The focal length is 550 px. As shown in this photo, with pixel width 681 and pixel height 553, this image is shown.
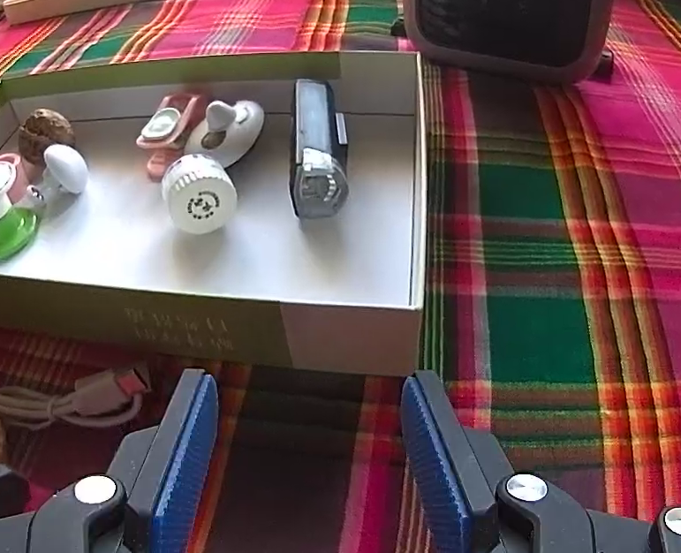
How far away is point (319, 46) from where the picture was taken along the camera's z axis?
31.8 centimetres

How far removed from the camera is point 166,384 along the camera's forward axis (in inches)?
6.60

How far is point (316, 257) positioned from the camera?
20.0cm

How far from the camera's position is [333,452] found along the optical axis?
0.152 metres

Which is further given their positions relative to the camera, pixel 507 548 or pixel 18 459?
pixel 18 459

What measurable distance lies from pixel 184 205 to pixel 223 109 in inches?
2.10

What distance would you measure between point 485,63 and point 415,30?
4.3 cm

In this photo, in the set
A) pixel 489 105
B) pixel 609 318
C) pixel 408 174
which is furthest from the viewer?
pixel 489 105

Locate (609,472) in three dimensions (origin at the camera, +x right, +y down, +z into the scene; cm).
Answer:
(8.1, 5.9, 14.1)

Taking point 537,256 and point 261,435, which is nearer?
point 261,435

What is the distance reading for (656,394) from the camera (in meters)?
0.155

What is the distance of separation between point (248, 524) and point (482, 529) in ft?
0.278

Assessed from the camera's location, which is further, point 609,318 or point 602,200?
point 602,200

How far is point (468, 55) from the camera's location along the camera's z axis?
275 millimetres

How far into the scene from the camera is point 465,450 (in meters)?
0.091

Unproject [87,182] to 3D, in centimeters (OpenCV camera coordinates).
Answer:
(-11.8, -4.3, 23.1)

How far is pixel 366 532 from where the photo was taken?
0.136 meters

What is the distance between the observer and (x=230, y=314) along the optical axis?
0.489ft

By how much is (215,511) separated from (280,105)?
0.624ft

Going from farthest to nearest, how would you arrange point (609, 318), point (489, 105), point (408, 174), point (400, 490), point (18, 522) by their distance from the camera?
1. point (489, 105)
2. point (408, 174)
3. point (609, 318)
4. point (400, 490)
5. point (18, 522)

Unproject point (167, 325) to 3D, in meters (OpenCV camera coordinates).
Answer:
(-0.052, 0.015, 0.159)

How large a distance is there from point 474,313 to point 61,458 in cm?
14.5

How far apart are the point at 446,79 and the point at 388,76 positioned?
57 mm
